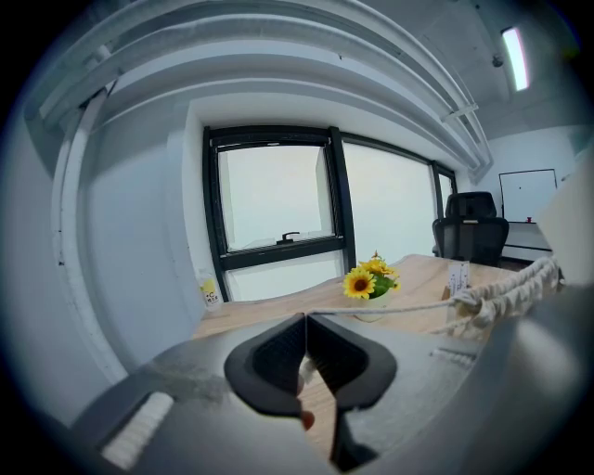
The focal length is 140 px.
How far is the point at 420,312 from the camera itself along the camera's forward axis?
350mm

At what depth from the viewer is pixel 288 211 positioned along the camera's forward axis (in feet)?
3.163

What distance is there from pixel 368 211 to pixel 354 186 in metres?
0.243

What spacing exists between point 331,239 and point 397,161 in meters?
1.185

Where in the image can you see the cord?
[399,309]

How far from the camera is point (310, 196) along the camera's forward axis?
99.6 cm

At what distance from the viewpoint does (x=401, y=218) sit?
1.253 m

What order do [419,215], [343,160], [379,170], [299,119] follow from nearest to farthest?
[299,119] → [343,160] → [379,170] → [419,215]

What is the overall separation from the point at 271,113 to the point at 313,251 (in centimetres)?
95.5

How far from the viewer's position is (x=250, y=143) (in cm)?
78.3

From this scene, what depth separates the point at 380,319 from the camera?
1.218 ft

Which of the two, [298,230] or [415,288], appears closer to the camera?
[415,288]

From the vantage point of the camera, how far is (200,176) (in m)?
0.674

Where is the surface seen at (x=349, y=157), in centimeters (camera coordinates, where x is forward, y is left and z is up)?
(102.9, -39.7, 70.5)

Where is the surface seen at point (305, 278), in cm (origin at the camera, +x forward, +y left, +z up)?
(101.5, -3.2, -27.3)

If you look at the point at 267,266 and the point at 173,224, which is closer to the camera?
the point at 173,224

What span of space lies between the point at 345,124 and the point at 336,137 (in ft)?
0.425

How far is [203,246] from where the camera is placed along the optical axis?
2.137 ft
